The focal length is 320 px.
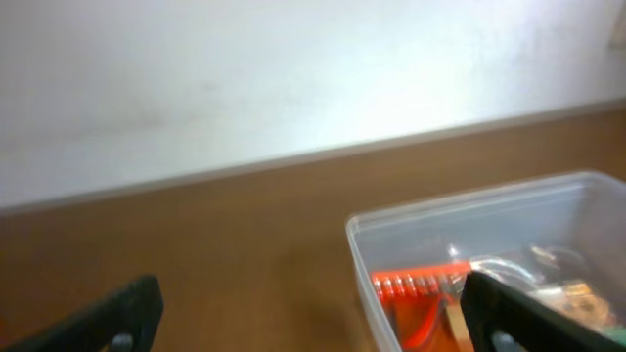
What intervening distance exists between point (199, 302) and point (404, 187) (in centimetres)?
35.6

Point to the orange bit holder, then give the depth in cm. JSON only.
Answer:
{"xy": [421, 284], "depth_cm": 35.0}

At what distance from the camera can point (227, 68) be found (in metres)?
0.574

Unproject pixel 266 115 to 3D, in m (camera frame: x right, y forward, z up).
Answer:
(-0.095, 0.636, 0.122)

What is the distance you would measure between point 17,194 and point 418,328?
0.749m

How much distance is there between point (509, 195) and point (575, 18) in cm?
56.7

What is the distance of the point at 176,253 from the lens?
0.449m

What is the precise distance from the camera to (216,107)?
60.5cm

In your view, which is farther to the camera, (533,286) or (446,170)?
(446,170)

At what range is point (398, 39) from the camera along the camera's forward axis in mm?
612

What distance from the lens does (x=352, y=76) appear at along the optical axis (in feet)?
2.069

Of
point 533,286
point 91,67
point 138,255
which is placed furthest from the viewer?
point 91,67

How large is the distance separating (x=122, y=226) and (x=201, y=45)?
12.96 inches

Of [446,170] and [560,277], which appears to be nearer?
[560,277]

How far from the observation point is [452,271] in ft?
1.221

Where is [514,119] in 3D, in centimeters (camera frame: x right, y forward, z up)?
(45.3, 71.4, 12.9)

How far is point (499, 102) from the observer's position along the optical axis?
73.9cm

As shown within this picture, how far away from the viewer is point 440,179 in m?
0.546

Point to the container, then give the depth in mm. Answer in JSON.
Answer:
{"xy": [411, 230], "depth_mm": 370}
